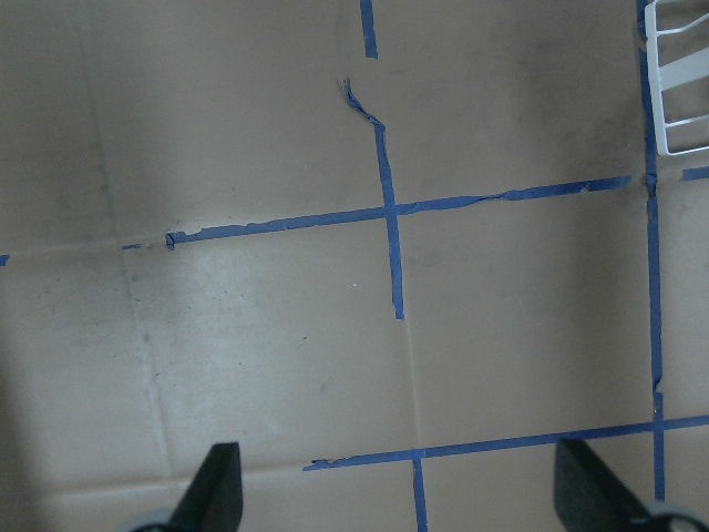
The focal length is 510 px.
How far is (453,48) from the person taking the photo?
447mm

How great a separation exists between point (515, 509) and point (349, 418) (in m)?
0.192

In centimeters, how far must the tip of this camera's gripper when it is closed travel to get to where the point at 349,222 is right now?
32.6

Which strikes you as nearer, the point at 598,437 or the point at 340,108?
the point at 340,108

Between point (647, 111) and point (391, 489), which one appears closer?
point (647, 111)

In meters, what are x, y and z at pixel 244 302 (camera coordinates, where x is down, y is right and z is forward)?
(0.037, -0.110, 0.480)

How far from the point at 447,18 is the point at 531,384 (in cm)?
34.4

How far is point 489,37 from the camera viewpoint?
44.6 cm

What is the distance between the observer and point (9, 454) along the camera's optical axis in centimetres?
50.4

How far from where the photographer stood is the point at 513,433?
50.1 centimetres

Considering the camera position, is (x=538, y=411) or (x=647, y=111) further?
(x=538, y=411)

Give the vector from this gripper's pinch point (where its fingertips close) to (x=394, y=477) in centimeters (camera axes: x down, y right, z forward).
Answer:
(15.3, 2.3, 34.8)

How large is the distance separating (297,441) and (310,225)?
212mm

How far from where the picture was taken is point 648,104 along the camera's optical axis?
45.4 cm

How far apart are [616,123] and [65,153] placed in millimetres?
494

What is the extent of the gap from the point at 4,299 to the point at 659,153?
2.027 feet

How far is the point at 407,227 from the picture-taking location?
0.470 meters

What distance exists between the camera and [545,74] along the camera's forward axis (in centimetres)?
45.0

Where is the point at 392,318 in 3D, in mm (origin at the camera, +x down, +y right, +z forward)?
(53, 30, 483)

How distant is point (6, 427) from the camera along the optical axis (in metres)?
0.499

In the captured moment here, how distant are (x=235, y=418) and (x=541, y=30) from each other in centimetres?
45.3

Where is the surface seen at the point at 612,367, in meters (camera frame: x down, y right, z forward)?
(0.100, 0.240, 0.490)

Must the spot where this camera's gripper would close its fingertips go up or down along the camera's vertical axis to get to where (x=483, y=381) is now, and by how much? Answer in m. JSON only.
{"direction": "down", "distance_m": 0.055}

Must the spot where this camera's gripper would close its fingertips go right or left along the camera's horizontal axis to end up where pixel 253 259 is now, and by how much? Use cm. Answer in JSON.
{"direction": "left", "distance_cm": 11.1}

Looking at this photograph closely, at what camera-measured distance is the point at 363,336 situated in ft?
1.593
